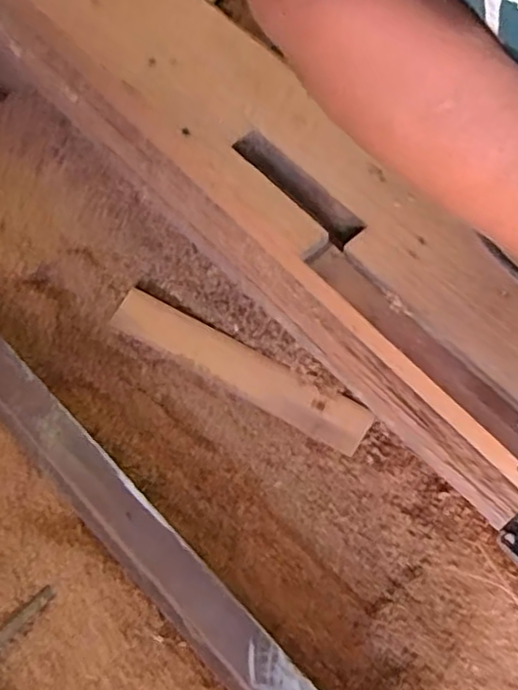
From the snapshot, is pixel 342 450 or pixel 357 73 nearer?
pixel 357 73

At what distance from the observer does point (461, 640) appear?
61.6 centimetres

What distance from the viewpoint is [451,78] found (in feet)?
0.955

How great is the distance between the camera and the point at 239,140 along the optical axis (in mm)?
596

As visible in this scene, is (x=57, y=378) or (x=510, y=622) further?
(x=57, y=378)

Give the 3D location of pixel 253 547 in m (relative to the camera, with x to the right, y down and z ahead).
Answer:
(-0.005, 0.204, 0.648)

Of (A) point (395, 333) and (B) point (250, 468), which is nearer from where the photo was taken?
(A) point (395, 333)

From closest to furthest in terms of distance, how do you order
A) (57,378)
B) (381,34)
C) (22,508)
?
(381,34) < (22,508) < (57,378)

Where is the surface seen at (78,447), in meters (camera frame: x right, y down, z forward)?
(-0.178, 0.102, 0.647)

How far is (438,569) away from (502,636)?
0.290 ft

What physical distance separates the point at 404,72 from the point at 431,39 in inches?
0.69

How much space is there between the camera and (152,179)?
656mm

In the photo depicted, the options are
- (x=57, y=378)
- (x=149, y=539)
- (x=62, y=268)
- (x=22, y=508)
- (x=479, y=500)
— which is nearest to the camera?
(x=479, y=500)

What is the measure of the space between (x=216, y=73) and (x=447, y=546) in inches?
20.16

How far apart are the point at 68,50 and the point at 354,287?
461 mm

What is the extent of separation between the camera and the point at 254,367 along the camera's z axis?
2.334 ft

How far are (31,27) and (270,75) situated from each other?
0.325 m

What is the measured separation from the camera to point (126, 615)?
1.942 feet

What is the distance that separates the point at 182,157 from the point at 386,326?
0.242 meters

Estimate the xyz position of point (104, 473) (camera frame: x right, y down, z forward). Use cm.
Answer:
(-15.0, 12.5, 63.3)

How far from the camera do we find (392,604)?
0.644 m

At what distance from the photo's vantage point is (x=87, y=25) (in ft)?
2.170

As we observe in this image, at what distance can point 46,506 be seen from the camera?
65.8cm
